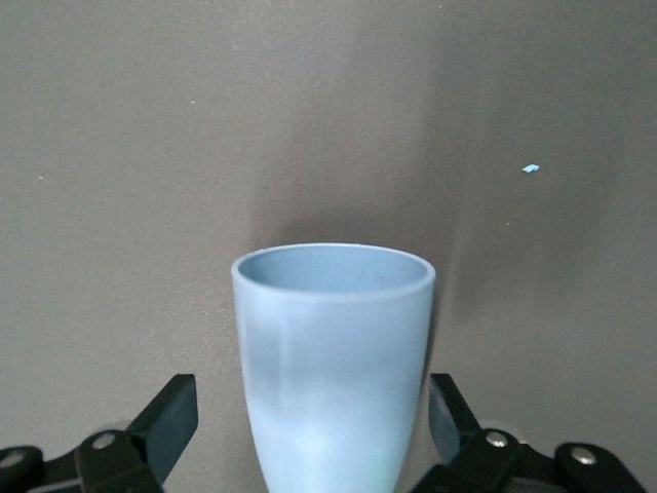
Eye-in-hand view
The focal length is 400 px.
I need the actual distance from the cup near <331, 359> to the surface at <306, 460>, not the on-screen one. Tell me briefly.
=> About 4.1 cm, straight-line.
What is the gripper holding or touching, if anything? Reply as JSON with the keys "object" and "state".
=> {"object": "light blue cup", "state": "between the open fingers, contact not clear"}
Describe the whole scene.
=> A pale blue cup with a tapered body stands between two black gripper fingers. Behind it is a plain grey-brown surface with soft shadows and a small light blue speck on the right.
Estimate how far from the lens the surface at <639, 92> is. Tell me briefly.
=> It's 18.7 cm away.
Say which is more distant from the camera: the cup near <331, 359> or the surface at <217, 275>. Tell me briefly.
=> The surface at <217, 275> is deeper.
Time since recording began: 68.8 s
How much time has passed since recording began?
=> 68.8 seconds
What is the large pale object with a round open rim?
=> It is a light blue cup.
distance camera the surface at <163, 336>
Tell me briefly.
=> The depth is 20.1 cm.
